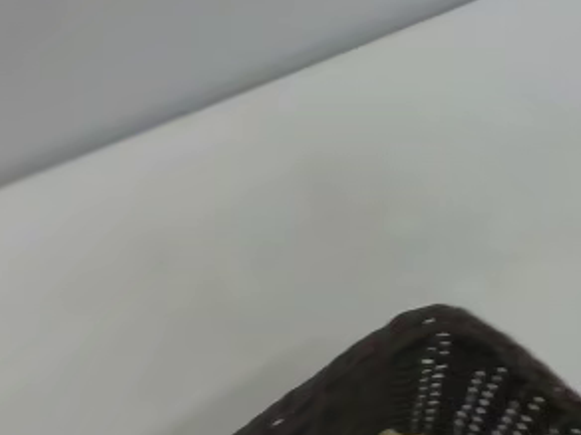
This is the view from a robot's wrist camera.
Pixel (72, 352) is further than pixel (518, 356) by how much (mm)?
104 millimetres
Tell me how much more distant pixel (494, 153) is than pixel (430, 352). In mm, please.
234 millimetres
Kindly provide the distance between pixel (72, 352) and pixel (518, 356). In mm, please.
255 millimetres
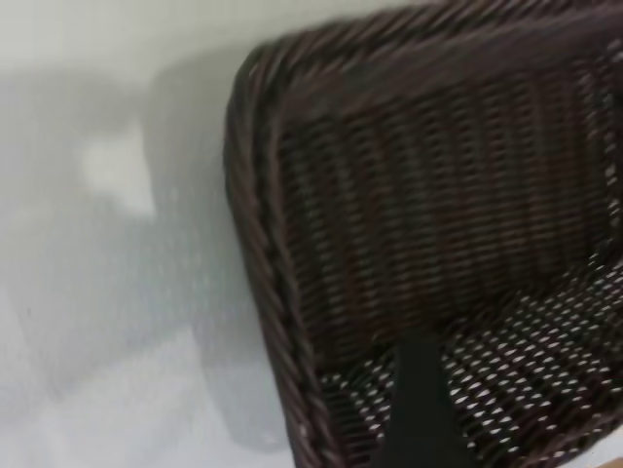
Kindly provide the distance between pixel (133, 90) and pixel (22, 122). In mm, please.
48 millimetres
